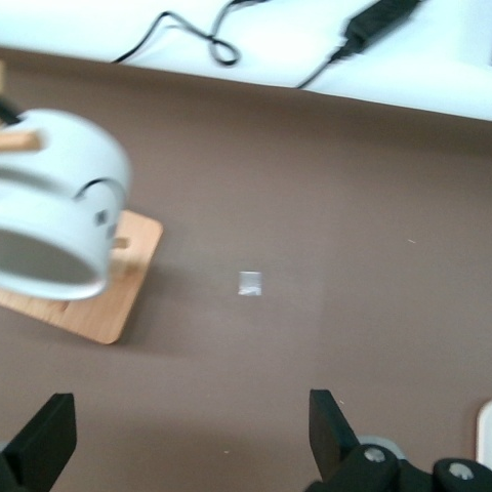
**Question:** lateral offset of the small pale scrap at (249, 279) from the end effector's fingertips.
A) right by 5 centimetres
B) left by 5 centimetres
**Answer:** A)

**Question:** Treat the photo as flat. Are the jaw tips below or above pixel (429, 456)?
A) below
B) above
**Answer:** B)

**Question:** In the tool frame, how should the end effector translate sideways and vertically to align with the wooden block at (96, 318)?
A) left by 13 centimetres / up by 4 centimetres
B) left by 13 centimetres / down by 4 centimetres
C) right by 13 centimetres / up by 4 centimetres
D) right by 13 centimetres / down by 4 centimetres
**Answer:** B)

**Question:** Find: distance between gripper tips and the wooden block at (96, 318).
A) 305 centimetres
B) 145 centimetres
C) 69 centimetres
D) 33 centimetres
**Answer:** D)

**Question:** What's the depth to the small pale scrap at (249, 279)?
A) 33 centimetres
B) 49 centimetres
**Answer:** B)

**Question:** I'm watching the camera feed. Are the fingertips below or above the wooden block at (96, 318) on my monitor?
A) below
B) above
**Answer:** A)

